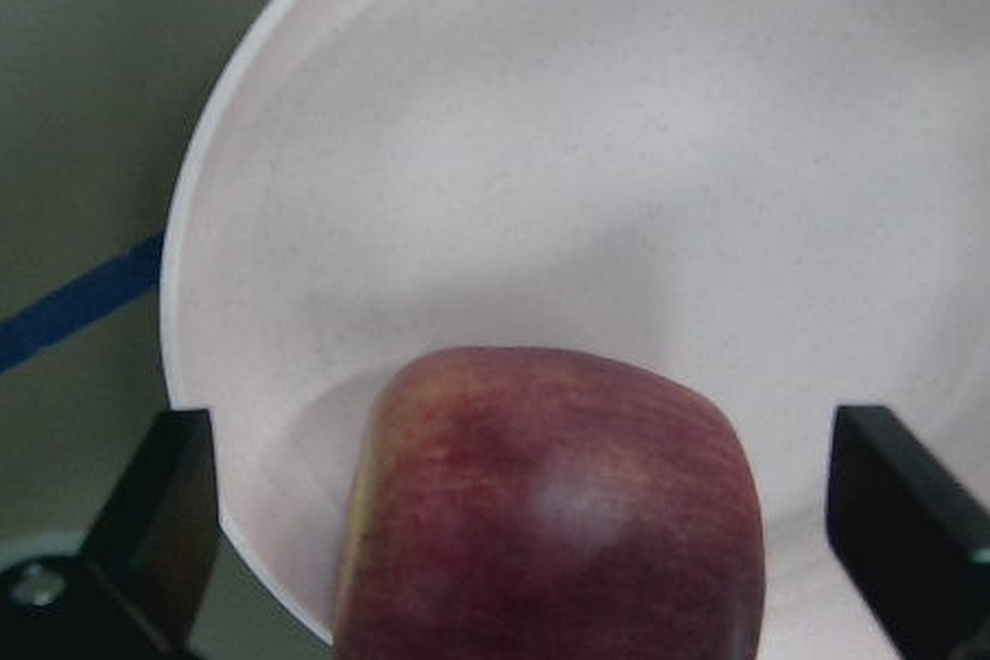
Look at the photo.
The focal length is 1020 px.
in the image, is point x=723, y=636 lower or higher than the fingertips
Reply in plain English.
In the image, point x=723, y=636 appears lower than the fingertips.
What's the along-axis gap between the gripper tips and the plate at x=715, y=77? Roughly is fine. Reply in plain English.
Around 2 inches to go.
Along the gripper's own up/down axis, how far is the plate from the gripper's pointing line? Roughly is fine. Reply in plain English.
About 2 inches up.
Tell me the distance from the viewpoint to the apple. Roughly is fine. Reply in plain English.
Roughly 6 inches from the viewpoint.
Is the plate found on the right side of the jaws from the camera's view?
yes
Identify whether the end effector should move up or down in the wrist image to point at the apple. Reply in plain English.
That's a move down.
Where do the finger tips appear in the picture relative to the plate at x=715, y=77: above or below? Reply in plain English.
In the picture, the finger tips are below the plate at x=715, y=77.
